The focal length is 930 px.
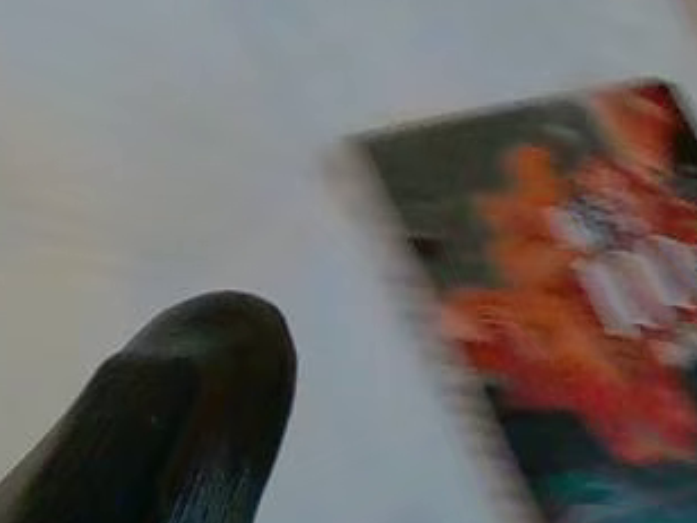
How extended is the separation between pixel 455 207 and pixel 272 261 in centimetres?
5.8

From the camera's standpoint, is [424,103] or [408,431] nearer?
[408,431]

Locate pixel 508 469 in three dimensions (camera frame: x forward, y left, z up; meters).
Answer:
(0.224, -0.040, -0.052)

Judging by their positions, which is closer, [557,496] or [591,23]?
[557,496]

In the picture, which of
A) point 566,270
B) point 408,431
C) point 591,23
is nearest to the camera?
point 408,431

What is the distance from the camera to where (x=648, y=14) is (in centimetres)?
38.0

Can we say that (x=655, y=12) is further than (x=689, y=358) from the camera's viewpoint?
Yes

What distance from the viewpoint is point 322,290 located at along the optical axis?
22.3 cm

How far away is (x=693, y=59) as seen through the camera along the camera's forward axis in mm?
385

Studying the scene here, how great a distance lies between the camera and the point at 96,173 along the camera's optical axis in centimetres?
20.7

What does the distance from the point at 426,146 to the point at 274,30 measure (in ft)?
0.173

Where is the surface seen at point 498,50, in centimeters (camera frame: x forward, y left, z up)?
(30.7, -5.2, 7.2)

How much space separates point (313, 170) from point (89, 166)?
0.187 feet

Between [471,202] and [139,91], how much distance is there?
93 millimetres

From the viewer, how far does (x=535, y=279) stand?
0.250 m

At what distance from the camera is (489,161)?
263 mm

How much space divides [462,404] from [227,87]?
0.330 feet

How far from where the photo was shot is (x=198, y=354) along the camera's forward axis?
85mm

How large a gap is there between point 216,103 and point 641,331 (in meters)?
0.135

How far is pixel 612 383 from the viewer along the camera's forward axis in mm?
246

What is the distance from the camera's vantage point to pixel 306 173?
0.775 ft

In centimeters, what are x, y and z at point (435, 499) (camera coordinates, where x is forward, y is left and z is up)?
(21.6, -2.1, -5.6)

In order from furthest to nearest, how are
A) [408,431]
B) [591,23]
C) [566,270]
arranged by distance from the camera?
[591,23] > [566,270] > [408,431]
